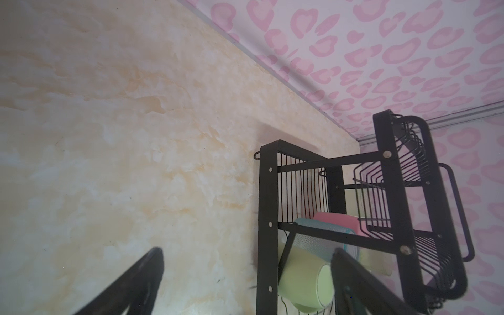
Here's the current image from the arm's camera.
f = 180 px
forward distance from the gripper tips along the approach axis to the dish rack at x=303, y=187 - 342 mm
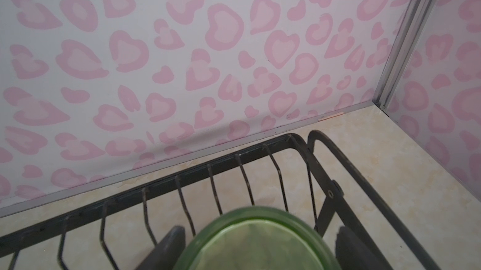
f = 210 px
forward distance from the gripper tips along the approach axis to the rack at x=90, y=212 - 41 mm
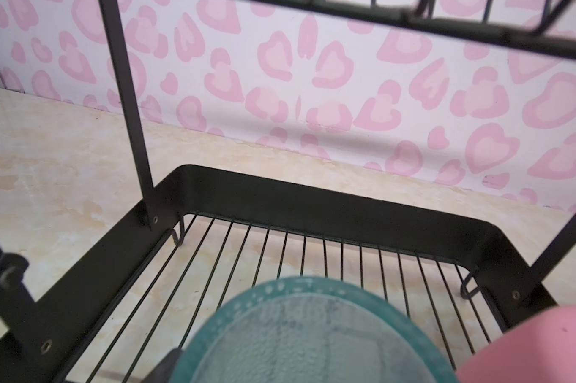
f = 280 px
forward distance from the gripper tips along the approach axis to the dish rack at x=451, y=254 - 152 mm
